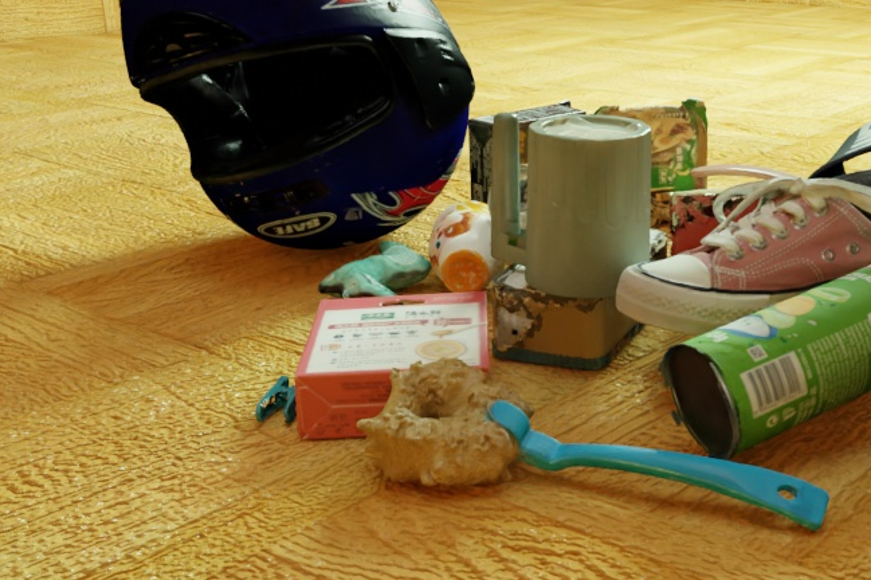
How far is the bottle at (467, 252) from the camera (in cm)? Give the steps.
Edge pixels: (463, 202), (463, 292)
Real size ≈ 7.0 cm
Size in the image = 292 - 202 = 90 px
Focal length ≈ 1230 px
Distance from the camera = focal length · real size / size in the image = 1230 · 7.0 / 90 = 95.7 cm
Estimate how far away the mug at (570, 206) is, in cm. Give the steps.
Edge pixels: (570, 113), (570, 297)
Real size ≈ 12.1 cm
Size in the image = 297 - 113 = 184 px
Distance from the camera = focal length · real size / size in the image = 1230 · 12.1 / 184 = 80.9 cm
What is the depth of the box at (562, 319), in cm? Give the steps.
Edge pixels: (487, 292), (671, 244)
Real size ≈ 13.8 cm
Size in the image = √((671 - 487)² + (292 - 244)²) = 190 px
Distance from the camera = focal length · real size / size in the image = 1230 · 13.8 / 190 = 89.3 cm
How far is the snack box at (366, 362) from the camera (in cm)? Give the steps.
Edge pixels: (297, 366), (490, 365)
Real size ≈ 12.1 cm
Size in the image = √((490 - 297)² + (366 - 365)²) = 193 px
Distance from the camera = focal length · real size / size in the image = 1230 · 12.1 / 193 = 77.1 cm
